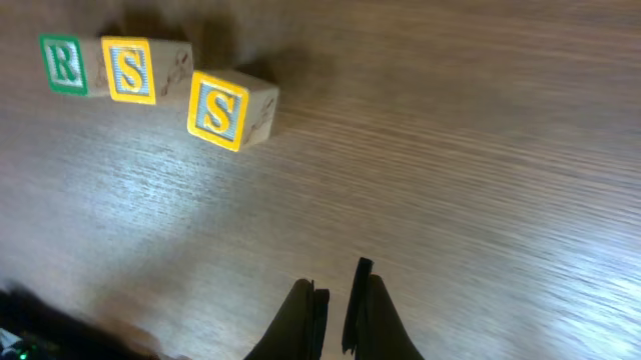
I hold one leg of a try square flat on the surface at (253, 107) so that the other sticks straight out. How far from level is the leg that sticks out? About 3°.
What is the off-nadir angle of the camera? About 26°.
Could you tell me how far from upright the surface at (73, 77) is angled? About 87°.
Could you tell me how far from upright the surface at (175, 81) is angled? About 0°.
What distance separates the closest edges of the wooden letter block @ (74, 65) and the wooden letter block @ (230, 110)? About 2 in.
